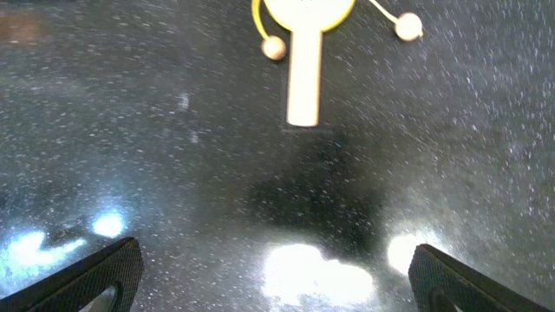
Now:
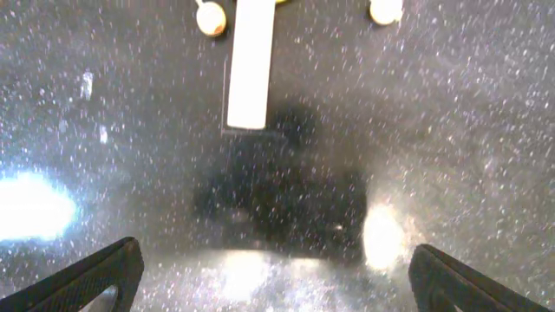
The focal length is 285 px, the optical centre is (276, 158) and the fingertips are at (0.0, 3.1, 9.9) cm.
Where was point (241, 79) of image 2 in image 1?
[297, 89]
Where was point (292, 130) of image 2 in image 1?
[338, 127]
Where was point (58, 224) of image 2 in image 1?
[160, 206]
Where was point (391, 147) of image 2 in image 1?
[422, 137]
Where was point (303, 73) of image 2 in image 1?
[344, 82]
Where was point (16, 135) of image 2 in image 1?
[134, 140]
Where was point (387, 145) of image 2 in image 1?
[418, 135]
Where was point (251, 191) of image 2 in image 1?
[306, 177]
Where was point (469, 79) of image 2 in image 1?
[486, 77]
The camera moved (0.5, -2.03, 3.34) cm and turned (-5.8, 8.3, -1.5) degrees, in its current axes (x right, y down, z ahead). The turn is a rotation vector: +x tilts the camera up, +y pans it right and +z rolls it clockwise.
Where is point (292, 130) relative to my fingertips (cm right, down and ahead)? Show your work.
Match in image 1: (338, 127)
Lens distortion: small
Without the rotation = (338, 127) rotated by (5.8, -8.3, 1.5) degrees = (298, 99)
Shift in y = 99 - 130 = -31 px
Pixels from centre = 99 - 158 = -59 px
Depth = (focal length × move down - pixels from centre × move ahead) / shift = (285 × (-2.03) - (-59) × 3.34) / (-31) = (-578.55 - (-197.06)) / (-31) = -381.49 / (-31) = 12.3 cm
Right of the camera = (x - centre x) × depth / focal length = (292 - 276) × 12.3 / 285 = 0.7 cm
Down from the camera = (y - centre y) × depth / focal length = (130 - 158) × 12.3 / 285 = -1.2 cm
Offset = (right, down, depth) - fingertips = (0.7, -1.2, 12.3) - (0.0, 3.1, 9.9) = (0.7, -4.3, 2.4) cm
Between the fingers? no
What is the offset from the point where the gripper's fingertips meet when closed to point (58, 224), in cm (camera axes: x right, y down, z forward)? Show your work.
Match in image 1: (160, 206)
Lens distortion: small
Without the rotation = (160, 206) rotated by (5.8, -8.3, 1.5) degrees = (109, 175)
Shift in x = 109 - 58 = 51 px
Pixels from centre = 109 - 276 = -167 px
Depth = (focal length × move right - pixels from centre × move ahead) / shift = (285 × 0.5 - (-167) × 3.34) / 51 = (142.5 - (-557.78)) / 51 = 700.28 / 51 = 13.7 cm
Right of the camera = (x - centre x) × depth / focal length = (58 - 276) × 13.7 / 285 = -10.5 cm
Down from the camera = (y - centre y) × depth / focal length = (224 - 158) × 13.7 / 285 = 3.2 cm
Offset = (right, down, depth) - fingertips = (-10.5, 3.2, 13.7) - (0.0, 3.1, 9.9) = (-10.5, 0.1, 3.8) cm
Between the fingers? no
